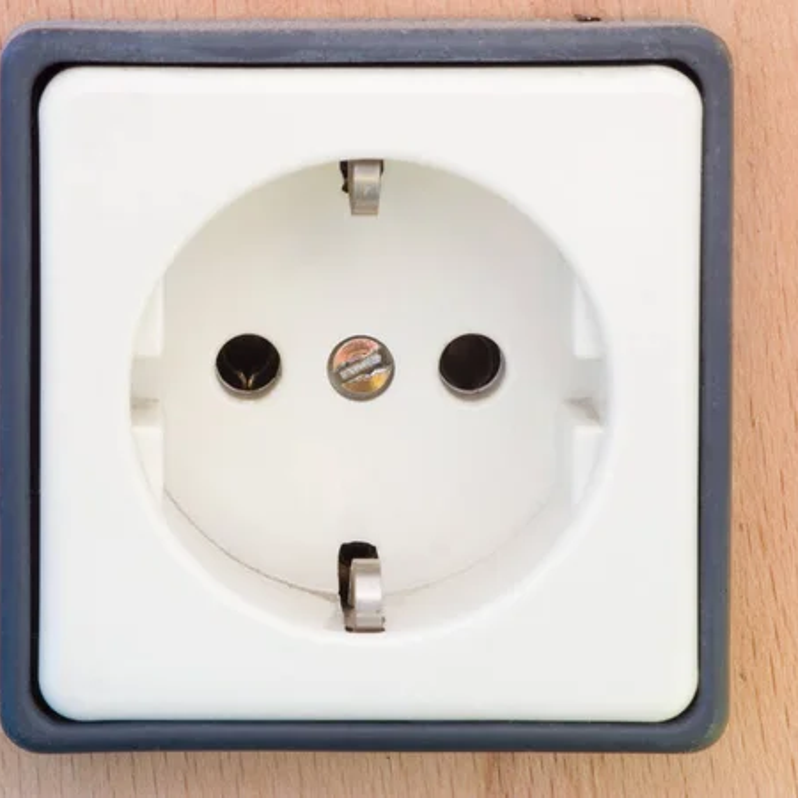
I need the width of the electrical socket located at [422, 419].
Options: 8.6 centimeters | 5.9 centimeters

5.9 centimeters

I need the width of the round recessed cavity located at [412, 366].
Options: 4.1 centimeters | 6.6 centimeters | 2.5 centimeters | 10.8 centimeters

4.1 centimeters

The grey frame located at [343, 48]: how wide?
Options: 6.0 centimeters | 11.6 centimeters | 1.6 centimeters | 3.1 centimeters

6.0 centimeters

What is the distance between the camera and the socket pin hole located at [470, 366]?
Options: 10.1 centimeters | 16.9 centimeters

16.9 centimeters

